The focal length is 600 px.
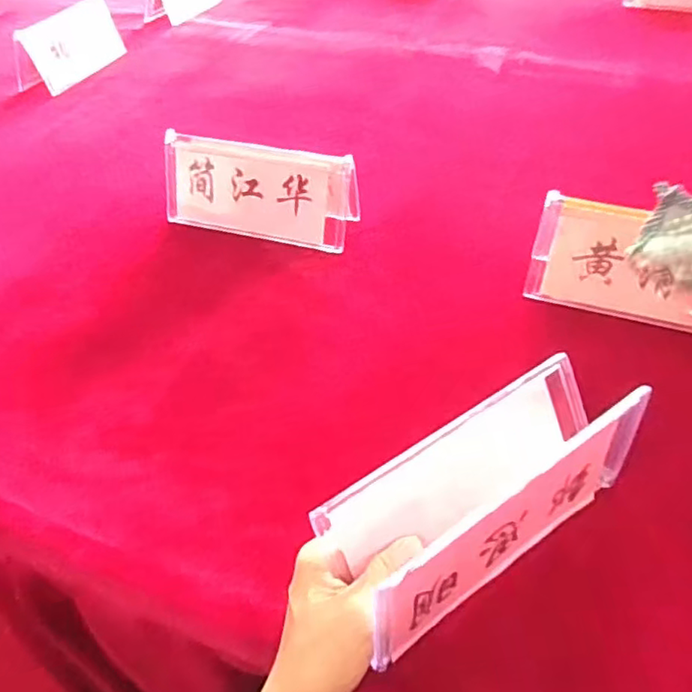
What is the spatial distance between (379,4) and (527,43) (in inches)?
13.74

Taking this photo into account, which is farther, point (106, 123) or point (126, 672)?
point (106, 123)

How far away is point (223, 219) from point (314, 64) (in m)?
0.472

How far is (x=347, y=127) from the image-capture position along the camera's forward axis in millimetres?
833

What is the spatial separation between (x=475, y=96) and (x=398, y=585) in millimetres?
805

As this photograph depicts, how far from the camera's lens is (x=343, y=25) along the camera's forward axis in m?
1.178

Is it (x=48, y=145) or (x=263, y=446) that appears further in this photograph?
(x=48, y=145)

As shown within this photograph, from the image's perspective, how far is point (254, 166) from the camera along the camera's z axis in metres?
0.632

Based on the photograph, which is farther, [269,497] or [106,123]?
[106,123]

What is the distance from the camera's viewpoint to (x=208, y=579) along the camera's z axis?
0.401m

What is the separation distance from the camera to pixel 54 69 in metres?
0.958

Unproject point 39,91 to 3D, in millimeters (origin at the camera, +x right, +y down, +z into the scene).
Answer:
(-518, -431, 962)

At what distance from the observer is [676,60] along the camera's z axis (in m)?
1.045

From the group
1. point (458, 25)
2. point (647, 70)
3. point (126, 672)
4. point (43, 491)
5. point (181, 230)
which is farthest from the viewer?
point (458, 25)

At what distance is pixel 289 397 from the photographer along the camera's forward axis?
506 millimetres

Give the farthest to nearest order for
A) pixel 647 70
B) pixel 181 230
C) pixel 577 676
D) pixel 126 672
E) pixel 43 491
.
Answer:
pixel 647 70
pixel 181 230
pixel 126 672
pixel 43 491
pixel 577 676

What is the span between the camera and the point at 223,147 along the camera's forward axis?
64.1 centimetres

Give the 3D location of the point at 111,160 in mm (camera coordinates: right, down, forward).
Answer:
(-319, -252, 782)

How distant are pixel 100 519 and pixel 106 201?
1.433 ft

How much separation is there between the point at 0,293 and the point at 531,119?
748 mm

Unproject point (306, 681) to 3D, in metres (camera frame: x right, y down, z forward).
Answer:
(-0.021, 0.170, 0.318)

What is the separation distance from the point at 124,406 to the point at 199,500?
0.113 metres

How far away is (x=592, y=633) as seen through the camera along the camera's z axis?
15.34 inches
